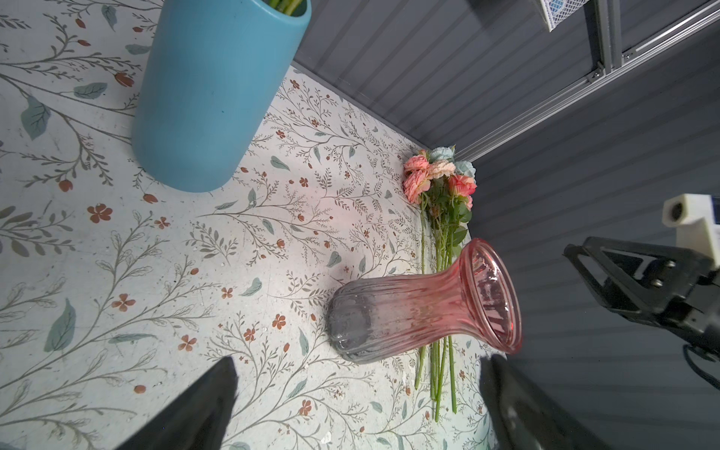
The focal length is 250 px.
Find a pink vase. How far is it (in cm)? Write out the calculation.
Location: (391, 314)
Endpoints: (329, 306), (515, 294)
Size in pixels = √((515 − 329)² + (306 − 294)²) = 186 px
True size ≈ 22.2 cm
Distance = focal length × true size / size in pixels = 250 × 22.2 / 186 = 29.8 cm
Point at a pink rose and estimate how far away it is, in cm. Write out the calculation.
Location: (416, 185)
Endpoints: (407, 198), (426, 170)
Size in pixels = √((426 − 407)² + (198 − 170)²) = 34 px
True size ≈ 7.7 cm
Distance = focal length × true size / size in pixels = 250 × 7.7 / 34 = 56.6 cm
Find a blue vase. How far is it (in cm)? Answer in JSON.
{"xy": [223, 50], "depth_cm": 15.9}
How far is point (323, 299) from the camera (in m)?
0.358
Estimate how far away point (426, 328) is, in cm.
25.6
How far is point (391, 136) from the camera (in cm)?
66.2
